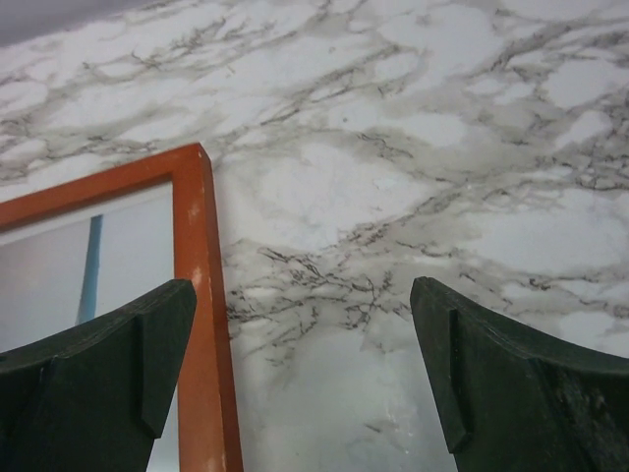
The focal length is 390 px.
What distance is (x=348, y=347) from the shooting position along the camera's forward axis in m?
0.191

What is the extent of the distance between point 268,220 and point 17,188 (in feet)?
0.711

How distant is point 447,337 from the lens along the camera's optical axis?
11.1 centimetres

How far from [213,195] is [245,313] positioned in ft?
0.282

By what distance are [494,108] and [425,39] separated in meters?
0.092

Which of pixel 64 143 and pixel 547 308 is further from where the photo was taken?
pixel 64 143

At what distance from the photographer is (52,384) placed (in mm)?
71

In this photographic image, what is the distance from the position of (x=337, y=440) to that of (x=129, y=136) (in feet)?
0.892

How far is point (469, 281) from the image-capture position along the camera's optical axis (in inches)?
7.75

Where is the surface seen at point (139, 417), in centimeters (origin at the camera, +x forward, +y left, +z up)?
(10.4, 4.8, -4.9)

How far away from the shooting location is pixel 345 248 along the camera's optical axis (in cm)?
22.0

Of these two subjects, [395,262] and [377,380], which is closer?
[377,380]

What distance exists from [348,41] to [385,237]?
0.629ft

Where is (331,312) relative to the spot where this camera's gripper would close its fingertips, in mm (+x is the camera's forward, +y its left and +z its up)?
(53, -14, -19)

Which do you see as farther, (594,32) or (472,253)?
(594,32)

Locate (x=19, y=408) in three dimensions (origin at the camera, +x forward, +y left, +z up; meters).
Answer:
(0.063, 0.049, -0.028)

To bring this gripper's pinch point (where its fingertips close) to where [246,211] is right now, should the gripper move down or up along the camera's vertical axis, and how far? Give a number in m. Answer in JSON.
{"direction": "up", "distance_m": 0.036}

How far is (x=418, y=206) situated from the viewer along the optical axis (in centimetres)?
22.5

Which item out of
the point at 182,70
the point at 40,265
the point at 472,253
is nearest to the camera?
the point at 472,253

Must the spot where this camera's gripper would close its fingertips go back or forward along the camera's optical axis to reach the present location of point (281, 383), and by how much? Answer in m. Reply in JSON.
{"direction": "forward", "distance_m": 0.039}

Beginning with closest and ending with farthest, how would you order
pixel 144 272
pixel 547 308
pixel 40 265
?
pixel 547 308, pixel 144 272, pixel 40 265

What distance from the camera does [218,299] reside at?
206 millimetres

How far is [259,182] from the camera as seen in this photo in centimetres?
25.7

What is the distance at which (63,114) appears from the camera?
1.119ft

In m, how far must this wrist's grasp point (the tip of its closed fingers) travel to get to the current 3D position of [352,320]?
0.059

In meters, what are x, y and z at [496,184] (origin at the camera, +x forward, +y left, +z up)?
(0.224, -0.105, 0.031)

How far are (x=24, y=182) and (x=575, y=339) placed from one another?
384 mm
